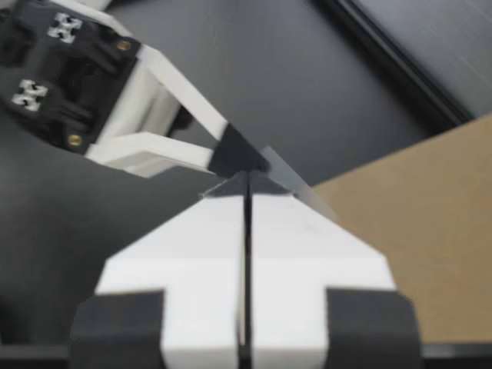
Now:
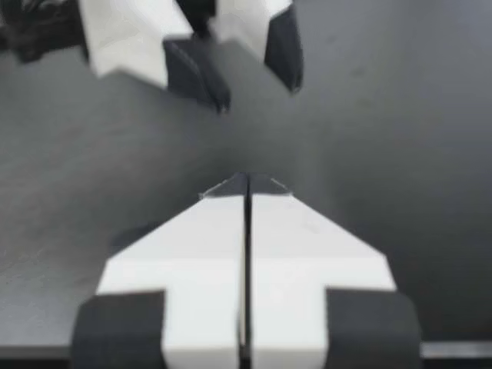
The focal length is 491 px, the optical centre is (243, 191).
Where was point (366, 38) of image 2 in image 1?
[162, 48]
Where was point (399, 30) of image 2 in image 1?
[193, 36]
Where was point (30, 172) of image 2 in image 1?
out of view
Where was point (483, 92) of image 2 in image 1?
[273, 82]
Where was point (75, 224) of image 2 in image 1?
out of view
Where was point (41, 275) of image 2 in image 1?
out of view
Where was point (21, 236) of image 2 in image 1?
out of view
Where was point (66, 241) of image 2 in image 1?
out of view
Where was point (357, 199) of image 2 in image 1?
[163, 200]
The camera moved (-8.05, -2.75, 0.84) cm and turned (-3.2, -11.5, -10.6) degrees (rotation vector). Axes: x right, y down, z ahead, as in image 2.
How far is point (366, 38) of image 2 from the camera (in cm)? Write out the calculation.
Match in image 1: (162, 48)
Lens distortion: small
Without the rotation = (162, 48) rotated by (3.2, 11.5, 10.6) degrees = (291, 15)
Parallax in x = 291 − 366 = -75 px
Pixels from centre = 291 − 243 = 48 px
Depth = (focal length × move right − pixels from centre × move ahead) ÷ parallax = (491 × (-8.05) − 48 × 0.84) ÷ (-75) = (-3952.55 − 40.32) ÷ (-75) = -3992.87 ÷ (-75) = 53.2 cm
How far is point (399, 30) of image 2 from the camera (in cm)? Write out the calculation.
Match in image 1: (193, 36)
Lens distortion: small
Without the rotation = (193, 36) rotated by (3.2, 11.5, 10.6) degrees = (324, 7)
Parallax in x = 324 − 399 = -75 px
Pixels from centre = 324 − 243 = 81 px
Depth = (focal length × move right − pixels from centre × move ahead) ÷ parallax = (491 × (-8.05) − 81 × 0.84) ÷ (-75) = (-3952.55 − 68.04) ÷ (-75) = -4020.59 ÷ (-75) = 53.6 cm
